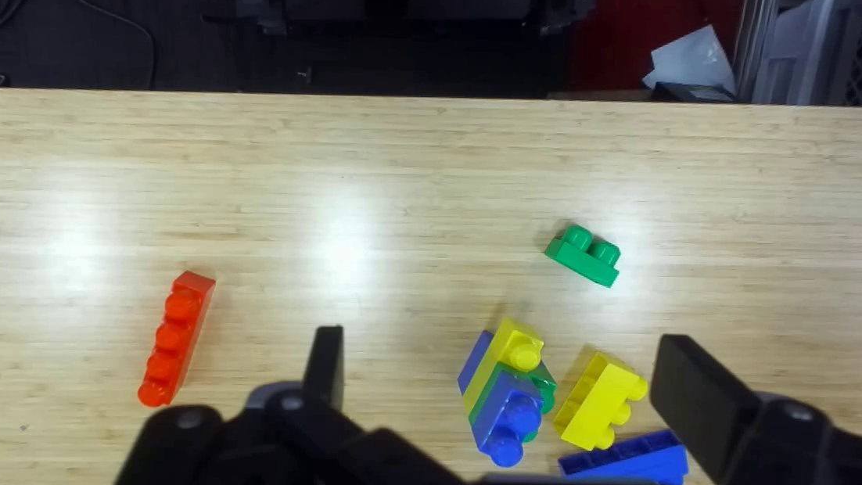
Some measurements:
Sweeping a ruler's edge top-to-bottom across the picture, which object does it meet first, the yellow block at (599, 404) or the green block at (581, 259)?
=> the green block
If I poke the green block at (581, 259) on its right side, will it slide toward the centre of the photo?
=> yes
